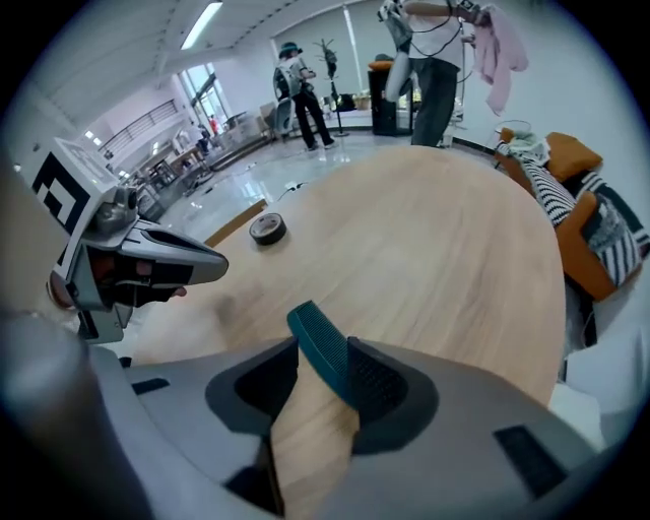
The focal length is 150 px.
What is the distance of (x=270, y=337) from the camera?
5.46 inches

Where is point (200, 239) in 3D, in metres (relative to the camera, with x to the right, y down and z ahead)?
(-1.098, -0.222, 1.137)

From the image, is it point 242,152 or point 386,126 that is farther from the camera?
point 242,152

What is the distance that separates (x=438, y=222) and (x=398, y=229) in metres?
0.061

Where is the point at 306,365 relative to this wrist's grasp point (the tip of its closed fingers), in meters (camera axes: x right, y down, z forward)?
(-0.009, 0.035, 0.012)

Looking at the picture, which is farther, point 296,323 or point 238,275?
point 238,275

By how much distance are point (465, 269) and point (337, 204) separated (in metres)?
0.201

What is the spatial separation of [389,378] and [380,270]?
11.7 centimetres

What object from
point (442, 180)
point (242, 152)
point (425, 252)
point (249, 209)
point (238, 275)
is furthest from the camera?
point (242, 152)

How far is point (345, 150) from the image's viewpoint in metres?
1.662

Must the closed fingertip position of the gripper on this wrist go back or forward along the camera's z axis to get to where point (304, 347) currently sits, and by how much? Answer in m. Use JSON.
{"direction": "forward", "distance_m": 0.020}

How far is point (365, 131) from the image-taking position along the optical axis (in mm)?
2256

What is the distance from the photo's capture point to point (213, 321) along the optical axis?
0.161 m

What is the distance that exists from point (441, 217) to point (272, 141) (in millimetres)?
4461

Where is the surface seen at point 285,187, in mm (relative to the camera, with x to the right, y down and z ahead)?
(-350, -698, 1288)

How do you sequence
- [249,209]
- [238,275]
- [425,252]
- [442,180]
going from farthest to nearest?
[249,209]
[442,180]
[238,275]
[425,252]

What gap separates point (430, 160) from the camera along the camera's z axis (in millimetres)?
300

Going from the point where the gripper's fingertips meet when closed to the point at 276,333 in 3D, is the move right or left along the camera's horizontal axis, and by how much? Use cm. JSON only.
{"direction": "left", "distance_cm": 4.0}

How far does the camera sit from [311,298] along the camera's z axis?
15.6 cm

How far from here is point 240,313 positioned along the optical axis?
0.529ft

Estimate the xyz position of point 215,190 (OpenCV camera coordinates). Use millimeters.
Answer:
(-1579, -1073, 1833)

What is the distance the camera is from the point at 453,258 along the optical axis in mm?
146

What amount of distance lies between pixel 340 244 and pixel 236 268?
0.152 metres

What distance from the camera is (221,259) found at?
0.144 m

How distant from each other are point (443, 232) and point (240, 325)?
0.898 ft

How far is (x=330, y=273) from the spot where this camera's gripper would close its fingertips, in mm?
76

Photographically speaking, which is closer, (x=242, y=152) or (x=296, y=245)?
(x=296, y=245)
